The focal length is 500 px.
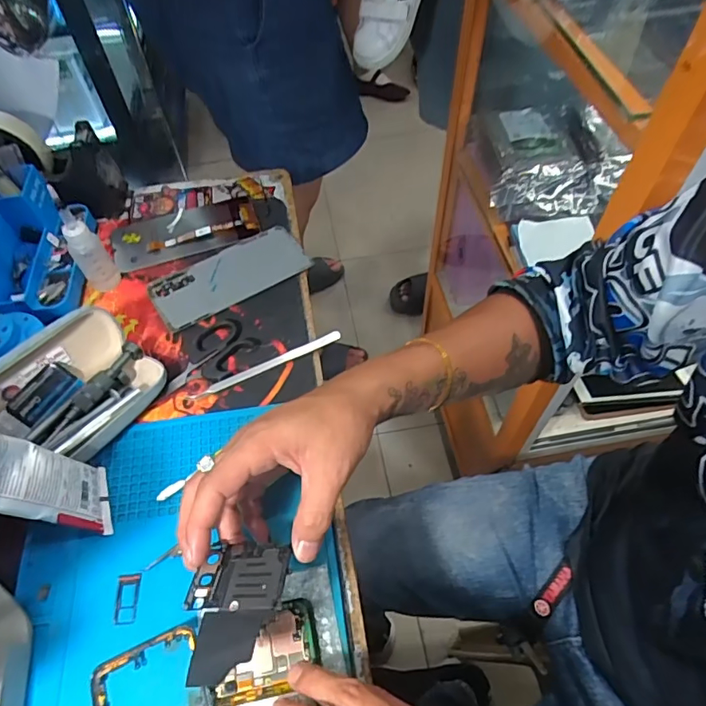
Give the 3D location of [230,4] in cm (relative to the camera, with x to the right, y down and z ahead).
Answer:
(-14.8, -41.3, 63.3)

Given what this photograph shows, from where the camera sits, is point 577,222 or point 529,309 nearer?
point 529,309

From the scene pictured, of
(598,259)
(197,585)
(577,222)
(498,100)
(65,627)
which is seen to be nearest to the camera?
(197,585)

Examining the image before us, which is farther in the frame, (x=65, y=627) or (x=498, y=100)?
(x=498, y=100)

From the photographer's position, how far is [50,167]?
546mm

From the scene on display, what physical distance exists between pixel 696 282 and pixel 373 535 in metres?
0.371

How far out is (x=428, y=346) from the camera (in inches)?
14.85

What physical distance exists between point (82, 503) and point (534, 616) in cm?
43.7

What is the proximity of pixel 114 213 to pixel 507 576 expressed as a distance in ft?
1.923

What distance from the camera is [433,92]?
42.51 inches

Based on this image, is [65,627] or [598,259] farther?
[598,259]

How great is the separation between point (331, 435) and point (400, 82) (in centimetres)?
219.3

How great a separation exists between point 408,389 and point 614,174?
565mm

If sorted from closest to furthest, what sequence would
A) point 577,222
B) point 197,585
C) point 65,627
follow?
1. point 197,585
2. point 65,627
3. point 577,222

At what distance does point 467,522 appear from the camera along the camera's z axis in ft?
1.683

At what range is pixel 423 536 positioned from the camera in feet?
1.692

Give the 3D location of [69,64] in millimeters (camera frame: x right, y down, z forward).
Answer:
(-787, -793, 1444)

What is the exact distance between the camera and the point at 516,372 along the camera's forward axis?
1.347 ft

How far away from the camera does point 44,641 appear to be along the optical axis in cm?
31.9

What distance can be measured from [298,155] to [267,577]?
0.643 metres

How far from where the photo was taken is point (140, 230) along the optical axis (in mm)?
559

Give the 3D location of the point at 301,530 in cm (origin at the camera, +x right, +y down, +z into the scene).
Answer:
(-3.2, 10.8, 29.3)

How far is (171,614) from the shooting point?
1.057ft
